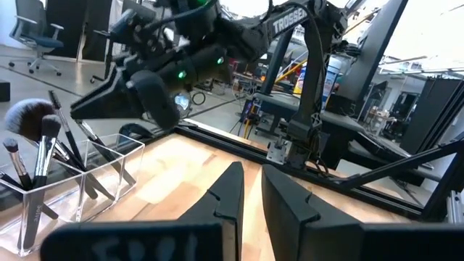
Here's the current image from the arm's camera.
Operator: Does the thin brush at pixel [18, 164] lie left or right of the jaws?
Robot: left
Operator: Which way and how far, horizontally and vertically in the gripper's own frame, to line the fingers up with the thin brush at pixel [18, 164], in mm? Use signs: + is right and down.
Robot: [-228, 54]
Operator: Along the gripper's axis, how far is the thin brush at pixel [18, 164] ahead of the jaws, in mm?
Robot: 112
